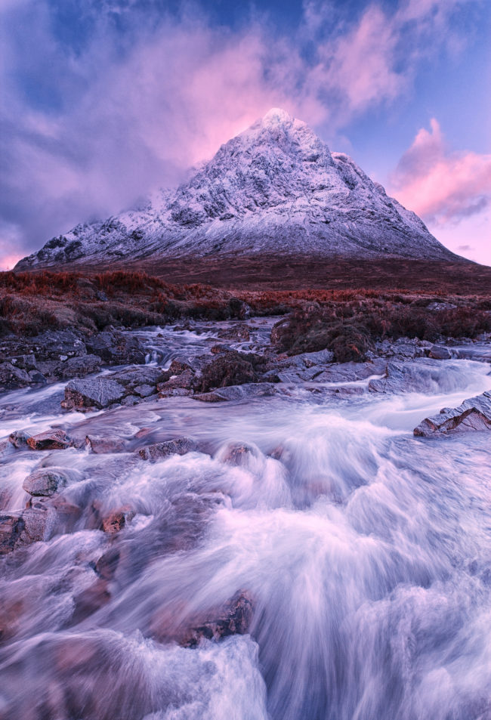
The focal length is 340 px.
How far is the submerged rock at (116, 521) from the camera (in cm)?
307.8
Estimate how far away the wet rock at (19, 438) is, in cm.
434.8
